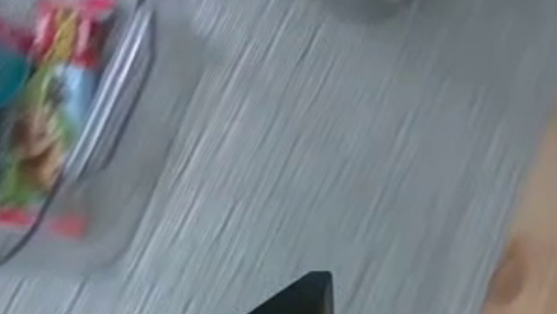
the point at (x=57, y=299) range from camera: 33.2 cm
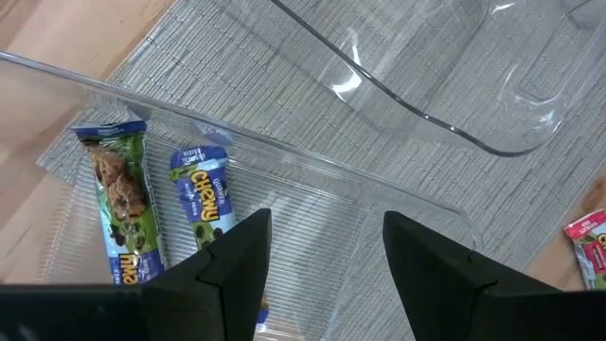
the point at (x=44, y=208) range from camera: 19.8 cm
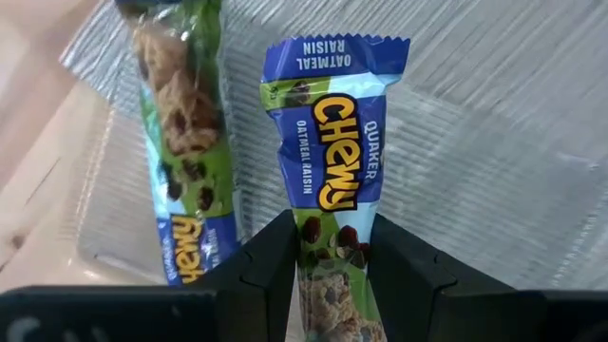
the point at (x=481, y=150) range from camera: 12.3 cm
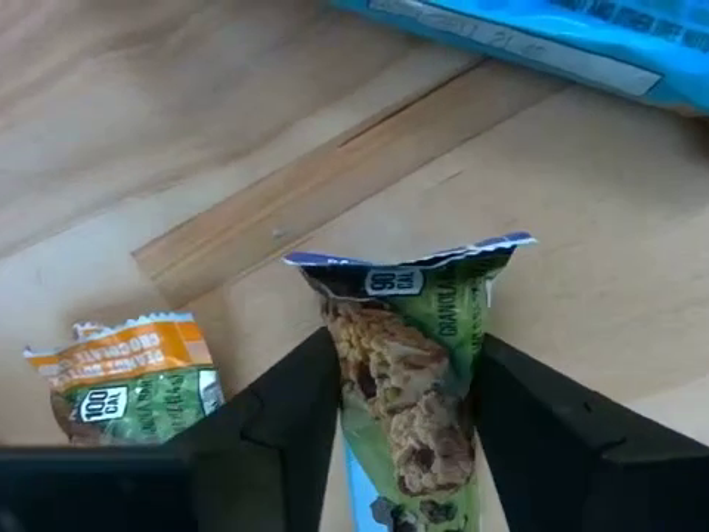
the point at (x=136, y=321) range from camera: 10.7 cm
